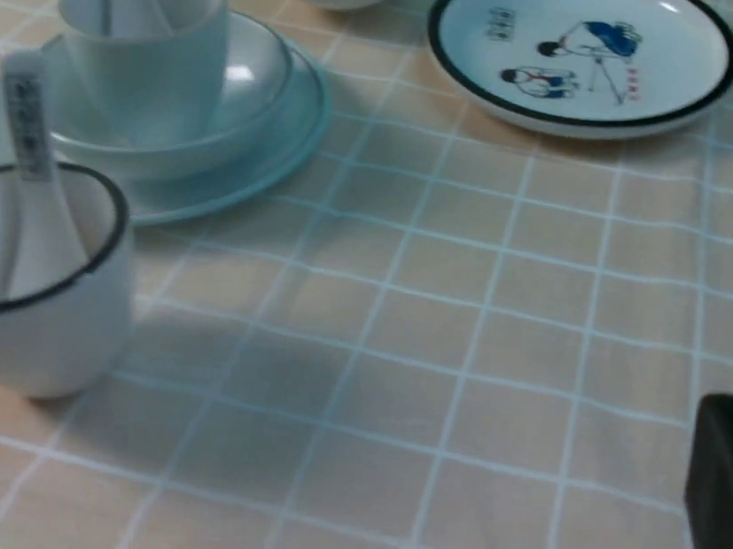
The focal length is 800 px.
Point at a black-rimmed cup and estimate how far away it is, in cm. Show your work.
Location: (40, 342)
Endpoints: (6, 165), (11, 389)
Size in pixels = √((11 − 6)² + (389 − 165)²) = 224 px
Real size ≈ 8.4 cm
Distance = focal length × real size ÷ size in pixels = 800 × 8.4 ÷ 224 = 30.0 cm
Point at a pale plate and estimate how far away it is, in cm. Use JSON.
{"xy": [592, 54], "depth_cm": 51.4}
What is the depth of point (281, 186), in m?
0.42
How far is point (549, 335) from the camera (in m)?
0.36
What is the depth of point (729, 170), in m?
0.45
